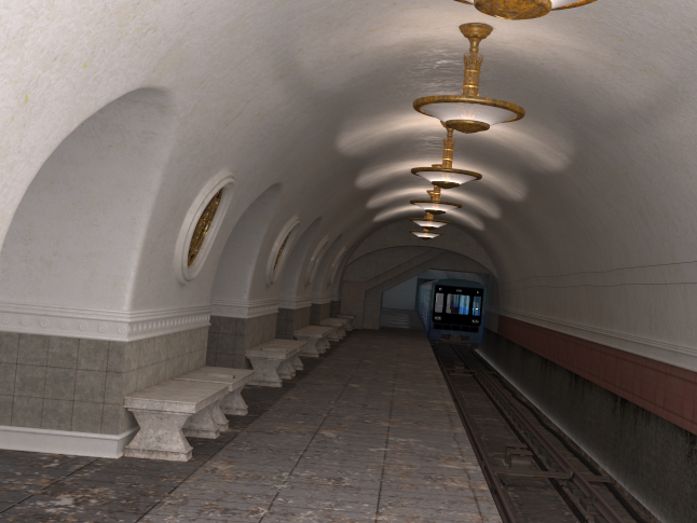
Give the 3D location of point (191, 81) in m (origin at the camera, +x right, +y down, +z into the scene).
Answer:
(-1.13, -1.30, 7.02)

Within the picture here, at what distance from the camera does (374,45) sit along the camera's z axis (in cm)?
889

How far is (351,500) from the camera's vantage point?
23.5 ft

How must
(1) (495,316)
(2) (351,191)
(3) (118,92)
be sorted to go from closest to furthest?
(3) (118,92) → (2) (351,191) → (1) (495,316)

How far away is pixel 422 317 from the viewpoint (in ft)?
168

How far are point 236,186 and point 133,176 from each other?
273 centimetres

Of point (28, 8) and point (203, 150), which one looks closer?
point (28, 8)

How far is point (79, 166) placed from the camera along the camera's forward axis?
789cm

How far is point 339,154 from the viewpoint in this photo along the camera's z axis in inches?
553

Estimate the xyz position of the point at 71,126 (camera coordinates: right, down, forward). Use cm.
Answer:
(-161, -79, 574)

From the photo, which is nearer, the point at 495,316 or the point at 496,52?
the point at 496,52

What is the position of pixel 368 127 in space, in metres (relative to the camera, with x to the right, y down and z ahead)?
(0.28, -1.81, 13.01)

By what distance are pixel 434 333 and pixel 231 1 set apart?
31290 mm

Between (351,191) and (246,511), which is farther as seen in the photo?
(351,191)

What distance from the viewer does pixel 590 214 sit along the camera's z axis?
558 inches

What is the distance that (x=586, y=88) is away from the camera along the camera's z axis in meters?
9.47

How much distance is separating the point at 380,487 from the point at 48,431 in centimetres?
282

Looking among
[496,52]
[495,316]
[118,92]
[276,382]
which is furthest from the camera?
[495,316]

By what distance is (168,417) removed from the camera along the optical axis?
8241 millimetres

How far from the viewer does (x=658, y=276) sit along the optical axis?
11785 millimetres

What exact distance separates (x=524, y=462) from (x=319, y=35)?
357 inches

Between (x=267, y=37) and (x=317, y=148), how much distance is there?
5276mm

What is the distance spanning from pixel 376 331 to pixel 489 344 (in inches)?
228
